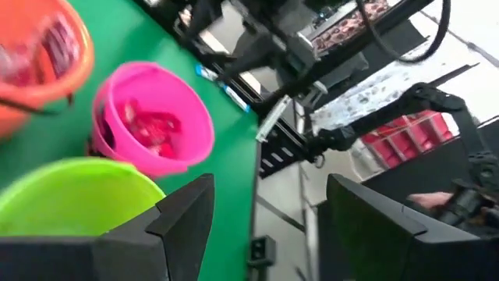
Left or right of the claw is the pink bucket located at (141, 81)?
left
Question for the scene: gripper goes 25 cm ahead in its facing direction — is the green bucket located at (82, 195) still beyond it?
No
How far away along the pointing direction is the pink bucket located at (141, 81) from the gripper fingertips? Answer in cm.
25.6
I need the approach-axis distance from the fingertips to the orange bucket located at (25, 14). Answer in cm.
19.1
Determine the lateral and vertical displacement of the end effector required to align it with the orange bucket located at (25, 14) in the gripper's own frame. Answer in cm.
left by 24.4, up by 9.1
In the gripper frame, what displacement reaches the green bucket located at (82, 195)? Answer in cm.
left by 17.8, down by 7.9, forward by 11.8
